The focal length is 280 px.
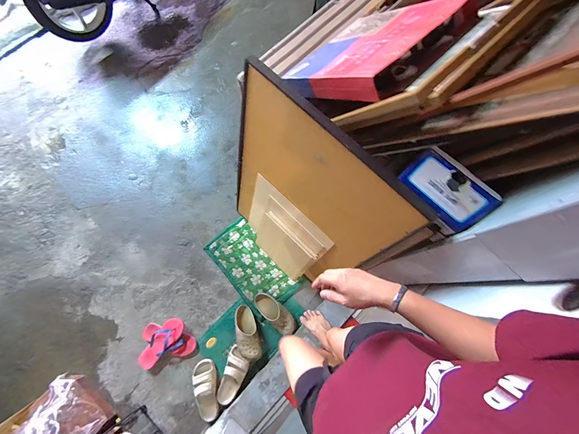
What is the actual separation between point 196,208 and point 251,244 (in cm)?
38.2

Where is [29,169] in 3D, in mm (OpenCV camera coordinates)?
(-1506, -276, 1599)

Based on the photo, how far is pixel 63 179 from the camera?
5.204 ft

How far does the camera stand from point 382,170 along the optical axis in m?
0.645

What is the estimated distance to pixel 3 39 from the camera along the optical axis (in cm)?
190.1

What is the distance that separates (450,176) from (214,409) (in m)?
1.365

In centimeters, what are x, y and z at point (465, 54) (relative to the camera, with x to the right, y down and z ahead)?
(33.3, -30.8, 52.2)

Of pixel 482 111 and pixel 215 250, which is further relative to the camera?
pixel 215 250

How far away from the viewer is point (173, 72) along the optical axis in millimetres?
1827

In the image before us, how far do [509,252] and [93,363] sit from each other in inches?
67.92

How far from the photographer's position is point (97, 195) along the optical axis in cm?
157.1

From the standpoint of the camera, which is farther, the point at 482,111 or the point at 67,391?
the point at 67,391

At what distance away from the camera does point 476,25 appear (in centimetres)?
65.5

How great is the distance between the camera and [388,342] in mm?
502

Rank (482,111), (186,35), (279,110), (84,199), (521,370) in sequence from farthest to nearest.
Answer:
(186,35), (84,199), (279,110), (482,111), (521,370)

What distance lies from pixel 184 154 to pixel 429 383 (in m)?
1.642

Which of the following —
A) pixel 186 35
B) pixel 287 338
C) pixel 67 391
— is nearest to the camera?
pixel 287 338

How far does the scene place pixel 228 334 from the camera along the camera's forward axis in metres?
1.350

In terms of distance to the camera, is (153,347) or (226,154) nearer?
(153,347)

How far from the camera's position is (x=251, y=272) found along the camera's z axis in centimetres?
145.0

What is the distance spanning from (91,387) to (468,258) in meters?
1.662

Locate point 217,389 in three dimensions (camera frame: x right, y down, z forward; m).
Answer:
(-0.337, 0.803, 1.284)

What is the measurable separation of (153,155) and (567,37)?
1.736 meters
